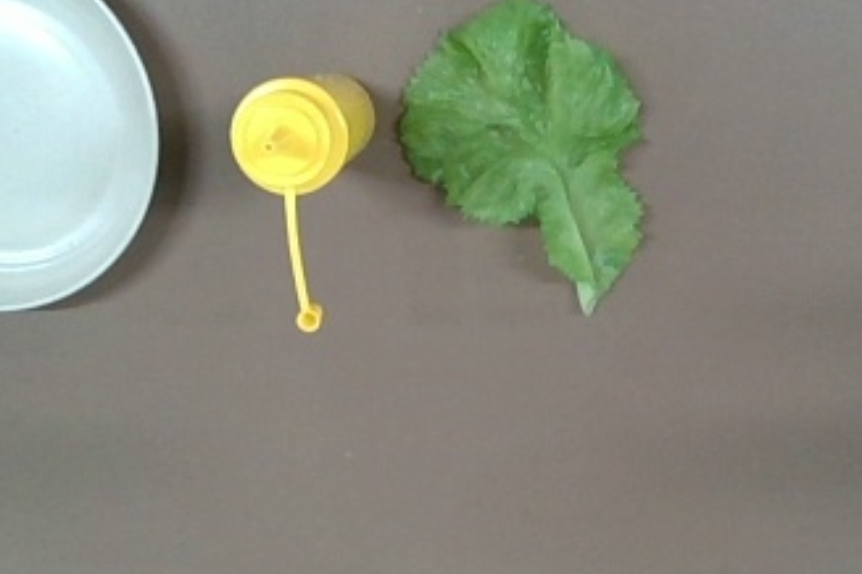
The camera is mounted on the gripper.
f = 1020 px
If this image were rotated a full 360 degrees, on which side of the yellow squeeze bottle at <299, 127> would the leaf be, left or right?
Right
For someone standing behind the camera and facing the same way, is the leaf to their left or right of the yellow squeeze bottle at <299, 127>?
Right
